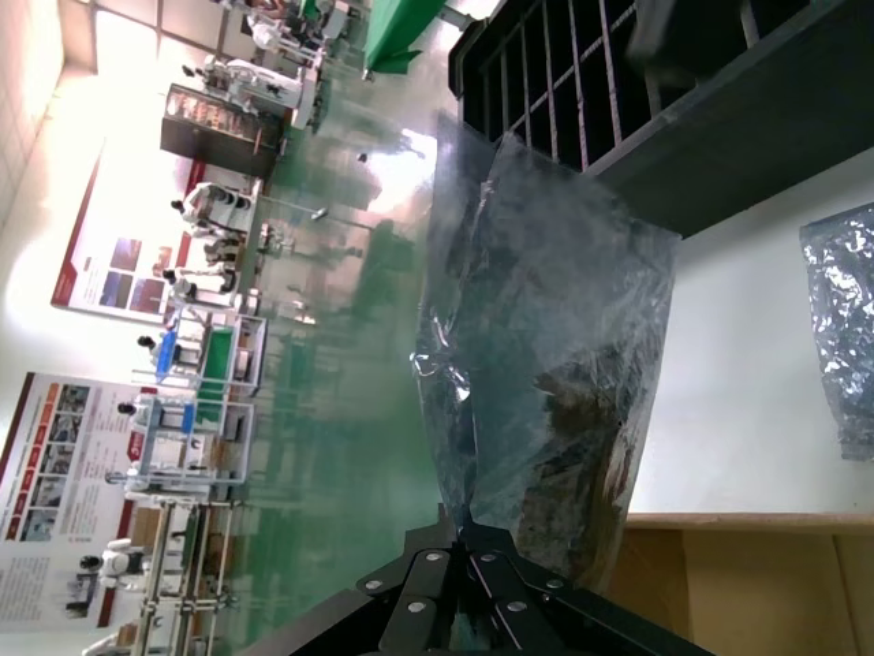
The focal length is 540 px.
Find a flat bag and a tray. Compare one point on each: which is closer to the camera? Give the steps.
Flat bag: pixel (840, 330), depth ≈ 35.5 cm
Tray: pixel (656, 96), depth ≈ 42.8 cm
Depths: 35.5 < 42.8
Closer to the camera: flat bag
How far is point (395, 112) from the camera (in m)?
3.839
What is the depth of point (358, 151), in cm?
457.5
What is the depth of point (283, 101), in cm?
594.4
